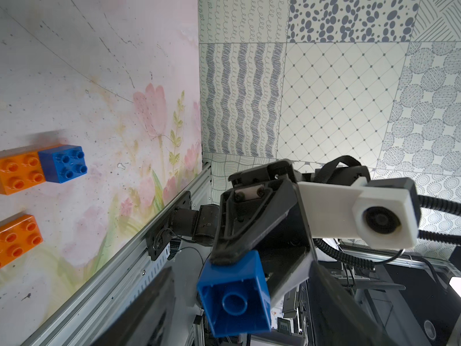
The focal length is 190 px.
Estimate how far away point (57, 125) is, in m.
0.224
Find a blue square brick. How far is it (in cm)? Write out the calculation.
Position in the image: (63, 161)
Edges: (59, 146), (67, 180)
Size in pixels = √((67 − 59)² + (180 − 146)²) = 35 px
Real size ≈ 3.5 cm
Depth = focal length × real size ÷ size in pixels = 190 × 3.5 ÷ 35 = 19.0 cm
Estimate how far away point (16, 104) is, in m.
0.187
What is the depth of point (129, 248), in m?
0.361
